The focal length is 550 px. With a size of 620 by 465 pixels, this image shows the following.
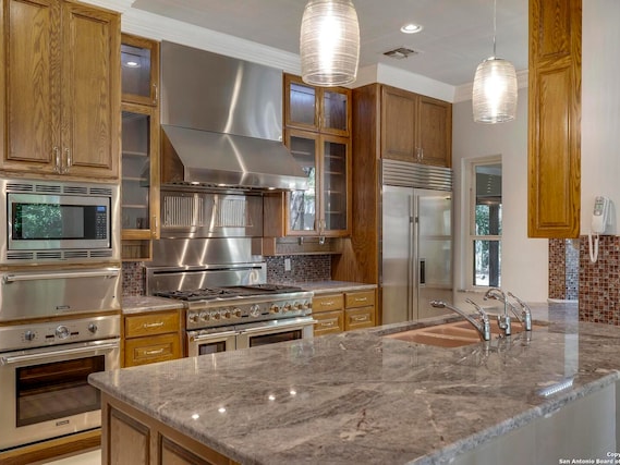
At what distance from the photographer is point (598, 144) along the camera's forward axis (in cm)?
286

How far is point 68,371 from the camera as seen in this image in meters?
3.28

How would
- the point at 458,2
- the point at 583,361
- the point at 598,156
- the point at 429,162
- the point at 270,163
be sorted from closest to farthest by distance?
the point at 583,361 < the point at 598,156 < the point at 458,2 < the point at 270,163 < the point at 429,162

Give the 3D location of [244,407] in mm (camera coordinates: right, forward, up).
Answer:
(-176, 1486, -473)

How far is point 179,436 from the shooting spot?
59.3 inches

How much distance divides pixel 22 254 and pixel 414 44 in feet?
10.8

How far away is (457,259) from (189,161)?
320 cm

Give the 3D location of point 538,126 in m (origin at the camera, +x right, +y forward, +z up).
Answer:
(1.31, 3.17, 0.60)

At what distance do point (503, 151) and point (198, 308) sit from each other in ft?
11.2

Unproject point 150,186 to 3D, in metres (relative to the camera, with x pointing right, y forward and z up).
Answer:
(-1.14, 3.95, 0.33)

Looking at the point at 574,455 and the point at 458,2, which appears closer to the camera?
the point at 574,455

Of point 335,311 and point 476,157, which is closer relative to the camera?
point 335,311

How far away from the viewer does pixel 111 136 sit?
3.46m

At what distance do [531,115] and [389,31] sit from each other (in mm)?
1484

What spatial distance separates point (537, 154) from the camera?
3173mm

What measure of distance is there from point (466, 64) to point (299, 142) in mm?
1681

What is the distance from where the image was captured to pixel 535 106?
318 centimetres

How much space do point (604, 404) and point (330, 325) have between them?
8.55ft

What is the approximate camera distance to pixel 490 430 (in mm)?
1322

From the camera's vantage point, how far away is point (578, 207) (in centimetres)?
299

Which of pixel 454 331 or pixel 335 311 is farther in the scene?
pixel 335 311

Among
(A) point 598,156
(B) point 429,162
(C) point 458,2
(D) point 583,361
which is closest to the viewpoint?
(D) point 583,361

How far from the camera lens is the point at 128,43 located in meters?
3.84
